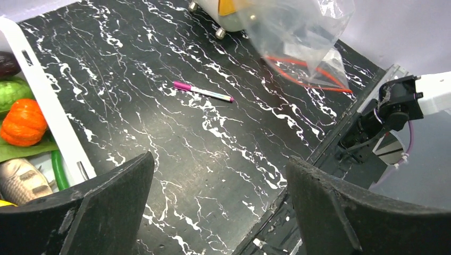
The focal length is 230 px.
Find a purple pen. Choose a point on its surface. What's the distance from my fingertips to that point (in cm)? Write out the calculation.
Where the fingertips would meet: pixel (218, 158), depth ≈ 14.9 cm
Purple pen: pixel (179, 85), depth ≈ 52.2 cm
Forward = object depth − fingertip depth = 52.2 − 14.9 = 37.3 cm
Right of the fingertips ≈ -9.3 cm
Down from the fingertips ≈ -12.0 cm
Total distance = √(forward² + right² + down²) = √(37.3² + (-9.3)² + (-12.0)²) = 40.3 cm
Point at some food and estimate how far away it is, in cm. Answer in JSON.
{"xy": [14, 87], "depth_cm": 39.0}
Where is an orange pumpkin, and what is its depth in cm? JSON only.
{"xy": [24, 126], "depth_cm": 34.5}
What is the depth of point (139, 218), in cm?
12.6
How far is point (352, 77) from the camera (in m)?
0.643
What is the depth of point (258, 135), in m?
0.505
